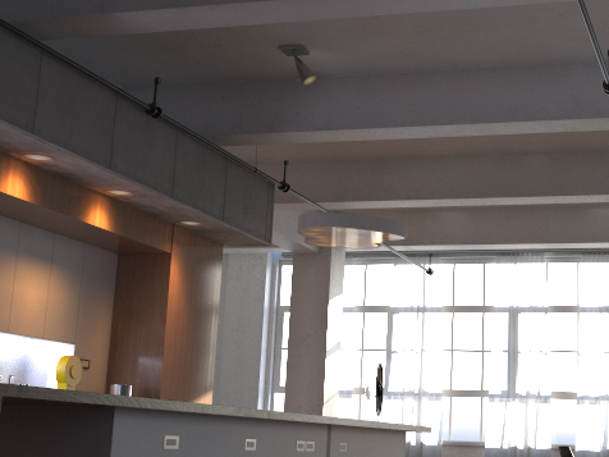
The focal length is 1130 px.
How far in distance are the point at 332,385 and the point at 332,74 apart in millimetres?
6757

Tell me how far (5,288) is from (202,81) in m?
2.62

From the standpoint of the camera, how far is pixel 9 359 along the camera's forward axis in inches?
381

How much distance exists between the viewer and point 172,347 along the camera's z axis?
10.6 meters

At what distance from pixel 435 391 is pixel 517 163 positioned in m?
6.38

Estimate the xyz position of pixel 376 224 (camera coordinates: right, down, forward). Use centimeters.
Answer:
(66, -4, 1022)

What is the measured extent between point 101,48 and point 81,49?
20cm

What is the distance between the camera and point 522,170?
12.3 metres

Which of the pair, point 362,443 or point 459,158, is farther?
point 459,158

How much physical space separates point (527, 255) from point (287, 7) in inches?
444

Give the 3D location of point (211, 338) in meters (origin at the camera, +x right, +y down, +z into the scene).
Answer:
(-0.90, 1.08, 11.39)

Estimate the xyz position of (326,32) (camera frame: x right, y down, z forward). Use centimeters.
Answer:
(18, -156, 901)

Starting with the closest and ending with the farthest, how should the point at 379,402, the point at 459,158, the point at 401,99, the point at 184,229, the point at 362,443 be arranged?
1. the point at 362,443
2. the point at 401,99
3. the point at 184,229
4. the point at 459,158
5. the point at 379,402

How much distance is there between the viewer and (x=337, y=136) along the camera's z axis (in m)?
10.2

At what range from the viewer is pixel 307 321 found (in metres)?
15.8

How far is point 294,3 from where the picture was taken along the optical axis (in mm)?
7117

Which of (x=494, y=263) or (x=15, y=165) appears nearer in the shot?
(x=15, y=165)

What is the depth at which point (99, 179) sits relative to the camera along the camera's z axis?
9000mm

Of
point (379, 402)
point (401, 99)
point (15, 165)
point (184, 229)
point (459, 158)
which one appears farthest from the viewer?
point (379, 402)

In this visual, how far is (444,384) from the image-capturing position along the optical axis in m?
17.9

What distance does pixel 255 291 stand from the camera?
62.4 ft

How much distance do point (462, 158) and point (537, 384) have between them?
5.93 m

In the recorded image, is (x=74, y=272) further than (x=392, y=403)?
No
